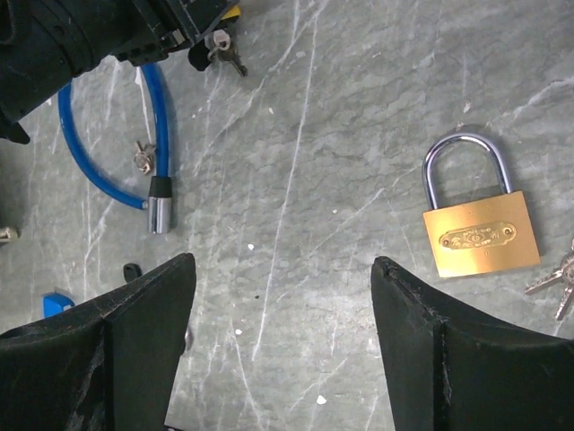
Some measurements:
I'd like the real length of the brass padlock @ (480, 231), please. (Unit: centimeters) 10 cm.
